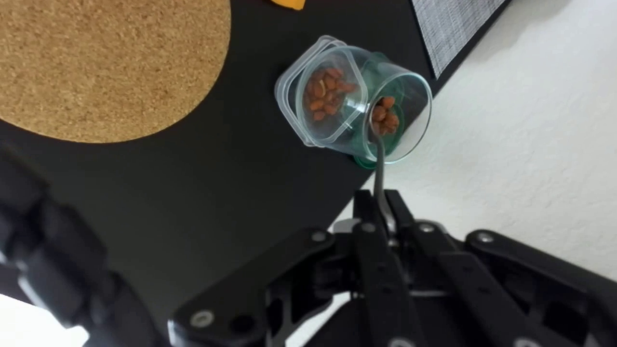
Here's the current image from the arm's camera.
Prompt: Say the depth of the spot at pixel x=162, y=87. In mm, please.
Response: About 262 mm.

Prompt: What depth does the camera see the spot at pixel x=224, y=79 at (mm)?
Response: About 297 mm.

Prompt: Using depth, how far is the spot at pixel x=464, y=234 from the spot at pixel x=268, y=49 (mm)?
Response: About 265 mm.

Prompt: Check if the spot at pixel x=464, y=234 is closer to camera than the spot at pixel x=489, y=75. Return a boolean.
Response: True

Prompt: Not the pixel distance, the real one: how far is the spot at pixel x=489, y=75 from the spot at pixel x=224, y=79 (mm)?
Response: About 362 mm.

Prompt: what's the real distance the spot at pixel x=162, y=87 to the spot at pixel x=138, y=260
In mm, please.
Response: About 149 mm.

